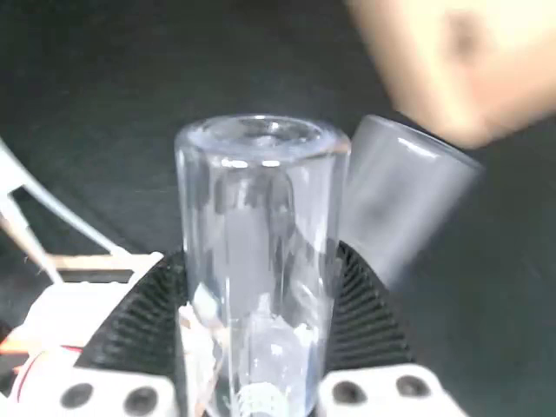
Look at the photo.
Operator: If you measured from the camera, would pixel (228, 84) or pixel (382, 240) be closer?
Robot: That's pixel (228, 84).
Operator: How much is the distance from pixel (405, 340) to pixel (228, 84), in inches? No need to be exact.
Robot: Around 5 inches, point to point.
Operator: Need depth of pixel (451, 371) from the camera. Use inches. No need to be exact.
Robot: It's about 10 inches away.
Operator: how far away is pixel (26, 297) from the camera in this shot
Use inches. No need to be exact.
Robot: Looks like 8 inches.
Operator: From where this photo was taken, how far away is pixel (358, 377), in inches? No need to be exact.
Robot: Estimated at 3 inches.
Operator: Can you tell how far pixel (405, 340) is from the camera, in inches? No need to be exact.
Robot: About 4 inches.
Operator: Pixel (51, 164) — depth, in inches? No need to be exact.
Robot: Roughly 7 inches.
